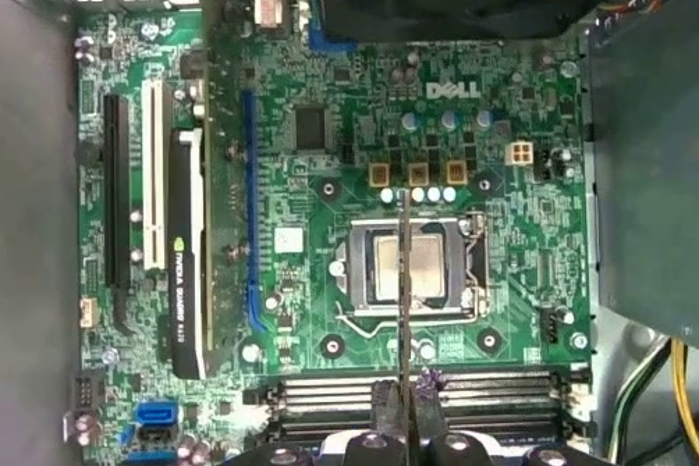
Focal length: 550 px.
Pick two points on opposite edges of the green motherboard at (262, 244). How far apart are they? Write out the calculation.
Actual size ≈ 24.4 cm
Opposite edges: (79, 250), (585, 234)
Size in pixels = sqrt((585 - 79)^2 + (250 - 234)^2) = 506 px
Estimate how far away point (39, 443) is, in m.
0.230
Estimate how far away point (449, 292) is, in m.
0.260
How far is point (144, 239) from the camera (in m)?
0.255
